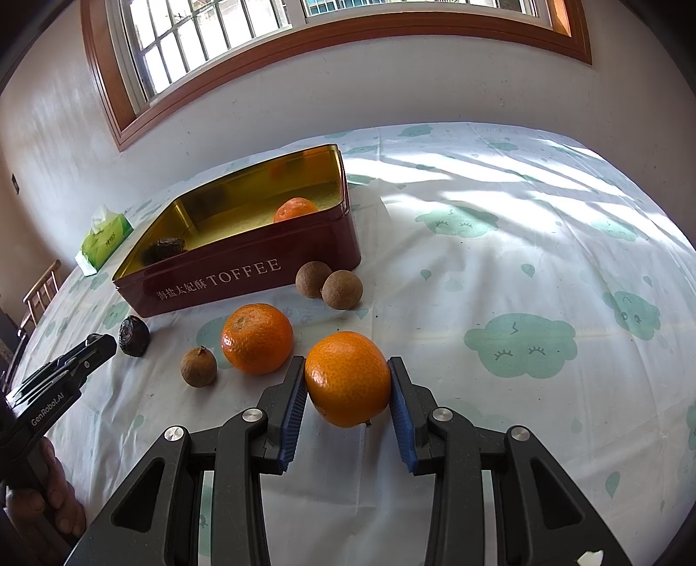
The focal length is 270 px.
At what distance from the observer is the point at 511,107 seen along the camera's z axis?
0.44 m

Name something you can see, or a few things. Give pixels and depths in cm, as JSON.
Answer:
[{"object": "tablecloth", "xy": [522, 270], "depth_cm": 15.7}, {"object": "mandarin", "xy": [346, 378], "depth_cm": 9.5}]

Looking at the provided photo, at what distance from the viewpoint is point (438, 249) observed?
0.19 m

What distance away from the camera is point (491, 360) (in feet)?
0.40

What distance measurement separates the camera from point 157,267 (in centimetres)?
17.3

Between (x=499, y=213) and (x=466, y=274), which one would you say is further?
(x=499, y=213)

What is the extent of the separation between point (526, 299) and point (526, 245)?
2.27 inches

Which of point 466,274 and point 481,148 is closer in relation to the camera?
point 466,274

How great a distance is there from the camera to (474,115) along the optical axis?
19.05 inches

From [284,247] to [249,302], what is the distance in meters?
0.05

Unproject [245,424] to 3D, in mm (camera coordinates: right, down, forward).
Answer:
(-31, 39, 71)

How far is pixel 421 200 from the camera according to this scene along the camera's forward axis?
24.0cm

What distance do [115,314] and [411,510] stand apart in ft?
1.14

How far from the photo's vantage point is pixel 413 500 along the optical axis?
86 mm

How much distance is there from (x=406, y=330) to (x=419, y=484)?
3.26 inches

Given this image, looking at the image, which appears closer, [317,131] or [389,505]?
[389,505]

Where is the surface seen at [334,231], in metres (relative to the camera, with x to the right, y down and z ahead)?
(-0.008, -0.041, 0.168)

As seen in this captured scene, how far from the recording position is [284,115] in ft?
1.84
